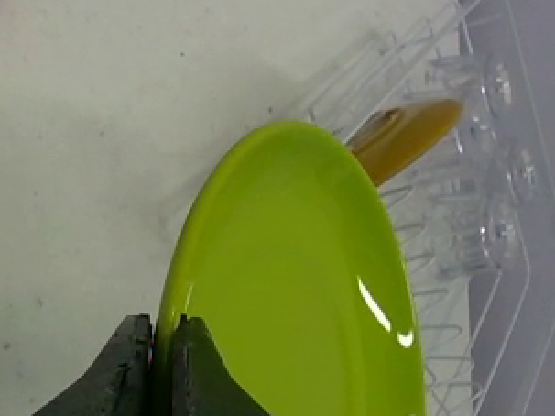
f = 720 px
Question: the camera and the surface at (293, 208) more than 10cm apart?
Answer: Yes

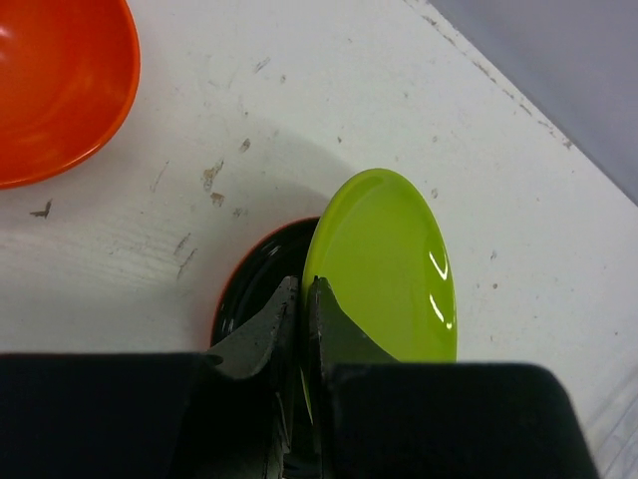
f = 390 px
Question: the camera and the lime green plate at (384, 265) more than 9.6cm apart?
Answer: Yes

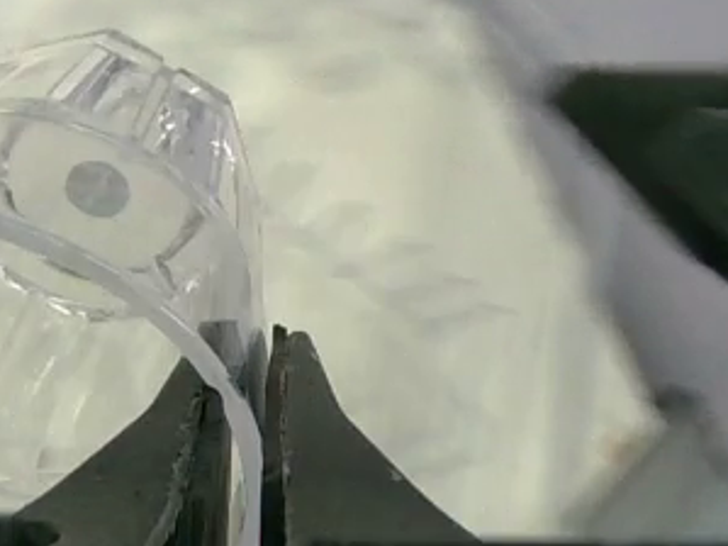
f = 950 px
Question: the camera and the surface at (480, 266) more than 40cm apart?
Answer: Yes

